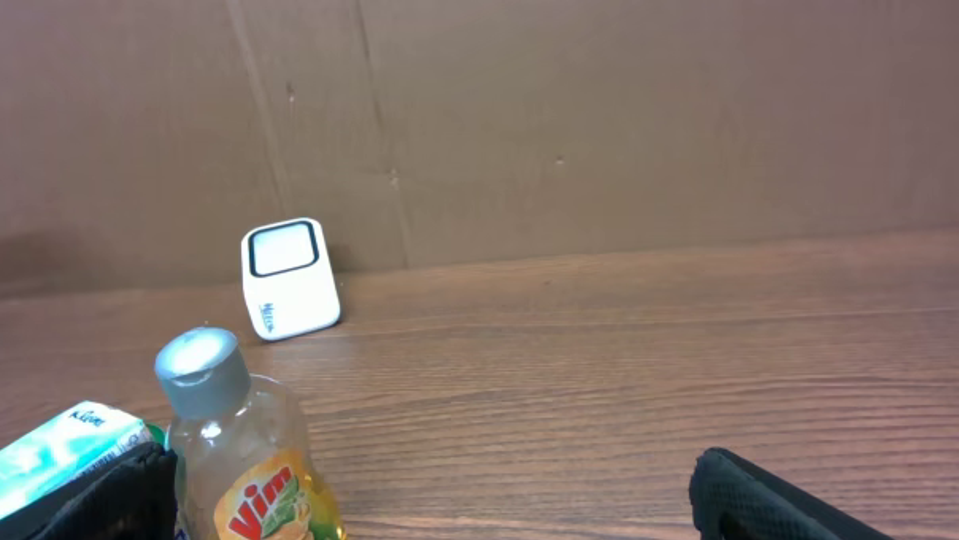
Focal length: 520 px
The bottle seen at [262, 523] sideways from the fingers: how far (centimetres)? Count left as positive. +7.8
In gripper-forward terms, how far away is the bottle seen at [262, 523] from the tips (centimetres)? 8.2
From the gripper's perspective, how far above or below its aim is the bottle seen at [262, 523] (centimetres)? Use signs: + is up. -11.1
